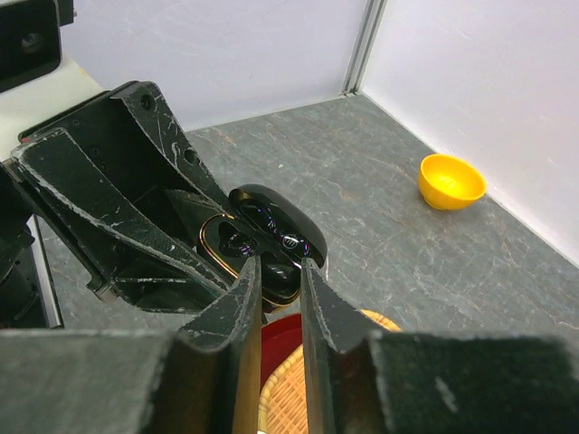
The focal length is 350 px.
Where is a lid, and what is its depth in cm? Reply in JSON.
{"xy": [260, 205], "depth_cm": 16.1}
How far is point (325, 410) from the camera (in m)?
0.061
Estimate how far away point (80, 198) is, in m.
0.147
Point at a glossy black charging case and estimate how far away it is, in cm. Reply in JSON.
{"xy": [268, 226], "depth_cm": 16.2}
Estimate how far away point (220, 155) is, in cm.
62.7
